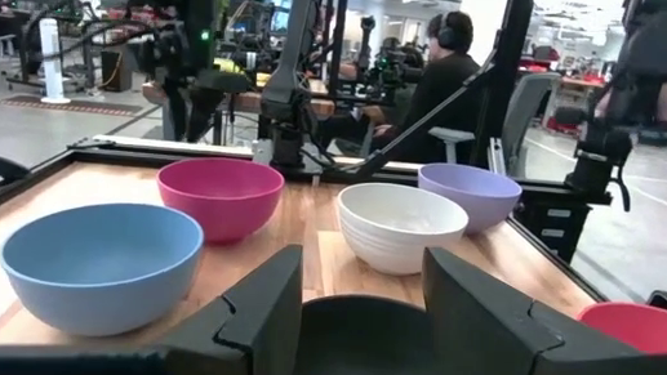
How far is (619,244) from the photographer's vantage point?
296.1 cm

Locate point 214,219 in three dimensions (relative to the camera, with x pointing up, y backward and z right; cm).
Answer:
(-3.5, -45.7, -13.0)

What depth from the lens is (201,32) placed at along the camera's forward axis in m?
0.504

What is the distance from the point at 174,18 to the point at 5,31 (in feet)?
18.411

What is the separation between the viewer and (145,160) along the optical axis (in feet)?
2.415

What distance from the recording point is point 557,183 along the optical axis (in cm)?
87.2

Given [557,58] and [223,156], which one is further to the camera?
[557,58]

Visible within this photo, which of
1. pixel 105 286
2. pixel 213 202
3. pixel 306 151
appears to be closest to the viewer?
pixel 105 286

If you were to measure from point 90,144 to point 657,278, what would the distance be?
3078 mm

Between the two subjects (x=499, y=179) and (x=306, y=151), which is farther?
(x=306, y=151)

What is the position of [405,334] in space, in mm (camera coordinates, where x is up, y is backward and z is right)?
(-107, -302, 52)

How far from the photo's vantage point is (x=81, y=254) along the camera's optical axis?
379mm

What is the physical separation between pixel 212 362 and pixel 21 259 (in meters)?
0.365

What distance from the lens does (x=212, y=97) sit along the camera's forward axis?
1.940 ft

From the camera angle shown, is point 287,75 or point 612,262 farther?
point 612,262

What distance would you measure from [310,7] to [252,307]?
2.075 feet

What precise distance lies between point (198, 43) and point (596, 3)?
4.929 meters

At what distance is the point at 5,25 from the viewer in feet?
15.163

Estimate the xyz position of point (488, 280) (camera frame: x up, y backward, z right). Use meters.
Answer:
(-0.019, -0.084, 0.031)

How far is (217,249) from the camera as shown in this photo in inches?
19.33

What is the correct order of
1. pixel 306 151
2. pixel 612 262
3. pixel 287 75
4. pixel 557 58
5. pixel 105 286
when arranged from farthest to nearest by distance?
pixel 557 58
pixel 612 262
pixel 306 151
pixel 287 75
pixel 105 286

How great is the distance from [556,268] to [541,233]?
1.045 feet

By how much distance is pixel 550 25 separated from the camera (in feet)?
14.236
